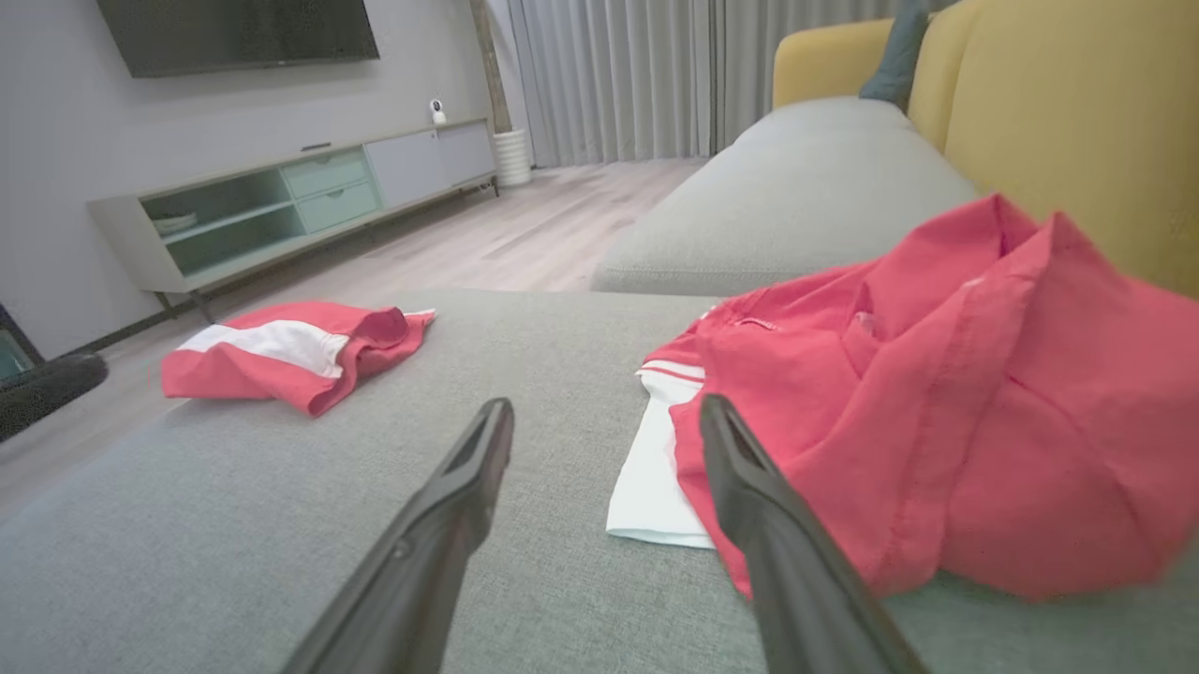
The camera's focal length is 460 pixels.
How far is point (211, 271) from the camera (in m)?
1.747
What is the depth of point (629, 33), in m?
3.286
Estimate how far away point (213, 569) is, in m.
0.238
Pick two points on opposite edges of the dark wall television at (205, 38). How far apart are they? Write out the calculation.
Physical size ~ 117.6 cm
Opposite edges: (114, 38), (373, 38)
Apparent size = 373 - 114 = 259 px
